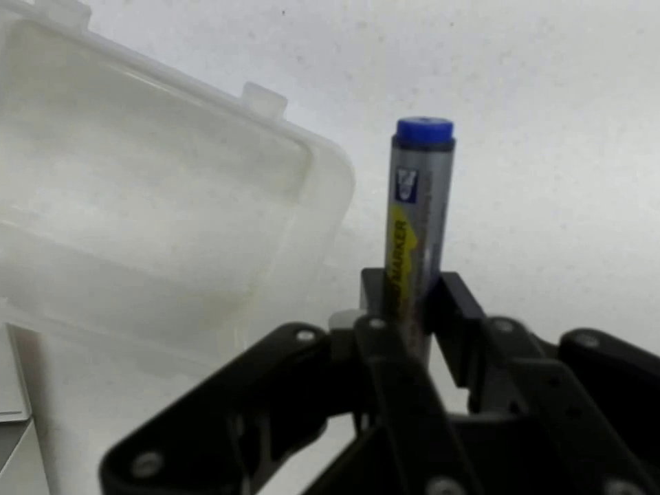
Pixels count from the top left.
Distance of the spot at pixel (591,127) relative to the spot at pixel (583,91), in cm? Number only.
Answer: 2.2
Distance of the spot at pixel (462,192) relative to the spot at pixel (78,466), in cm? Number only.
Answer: 30.0
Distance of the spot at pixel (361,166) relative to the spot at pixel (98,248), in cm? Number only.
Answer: 15.3
